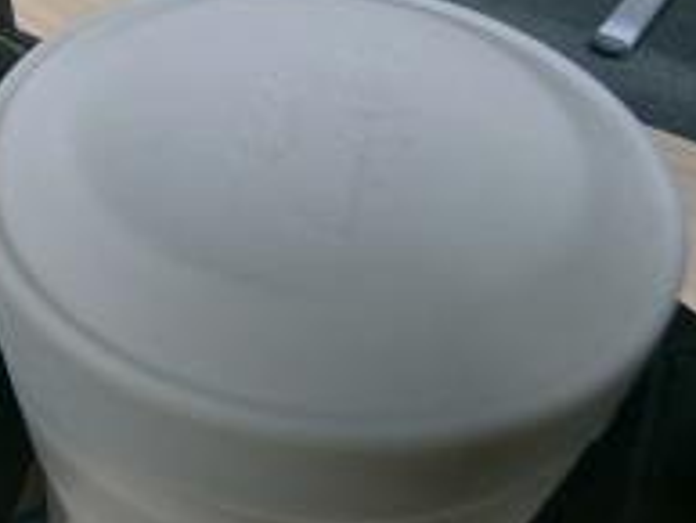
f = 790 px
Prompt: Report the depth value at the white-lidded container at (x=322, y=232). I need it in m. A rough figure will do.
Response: Approx. 0.06 m.

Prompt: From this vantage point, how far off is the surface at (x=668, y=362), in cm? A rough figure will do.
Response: Approx. 8 cm.

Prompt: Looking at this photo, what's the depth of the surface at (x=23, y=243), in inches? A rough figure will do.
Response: Approx. 2 in.

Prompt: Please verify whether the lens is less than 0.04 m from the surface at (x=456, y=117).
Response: No.

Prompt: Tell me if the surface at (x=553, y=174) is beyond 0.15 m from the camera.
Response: No.

